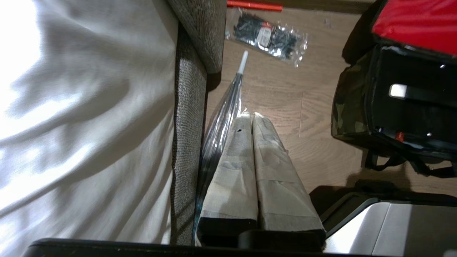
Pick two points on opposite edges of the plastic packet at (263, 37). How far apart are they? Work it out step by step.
Physical size ≈ 8.6 cm
Opposite edges: (258, 50), (270, 21)
Size in pixels = √((270 − 258)² + (50 − 21)²) = 31 px
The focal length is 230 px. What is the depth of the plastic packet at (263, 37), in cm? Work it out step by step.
Distance = focal length × physical size ÷ size in pixels = 230 × 8.6 ÷ 31 = 63.8 cm
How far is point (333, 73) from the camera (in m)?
0.644
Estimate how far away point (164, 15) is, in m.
0.249
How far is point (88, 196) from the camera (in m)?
0.147
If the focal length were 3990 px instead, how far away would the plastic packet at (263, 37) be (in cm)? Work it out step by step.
Distance = focal length × physical size ÷ size in pixels = 3990 × 8.6 ÷ 31 = 1106.9 cm
